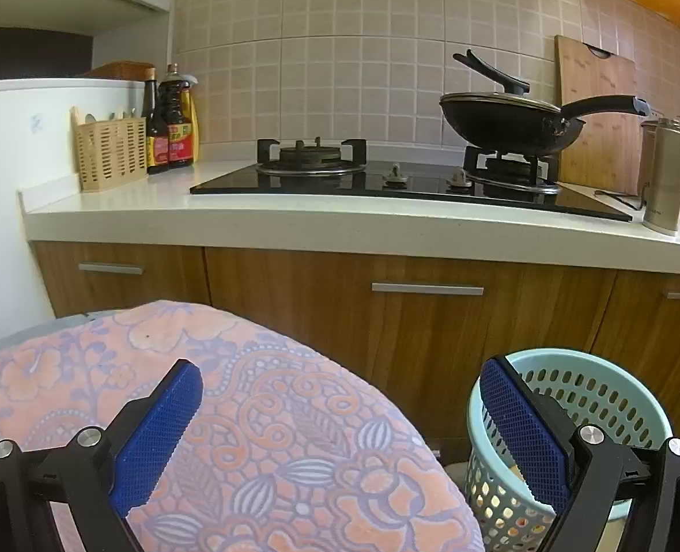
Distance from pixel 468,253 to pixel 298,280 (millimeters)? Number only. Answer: 216
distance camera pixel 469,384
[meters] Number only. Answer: 0.504
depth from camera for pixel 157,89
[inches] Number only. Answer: 28.3
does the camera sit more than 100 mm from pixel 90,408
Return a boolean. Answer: true
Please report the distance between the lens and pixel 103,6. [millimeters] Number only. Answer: 582
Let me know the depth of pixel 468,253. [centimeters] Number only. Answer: 40.3
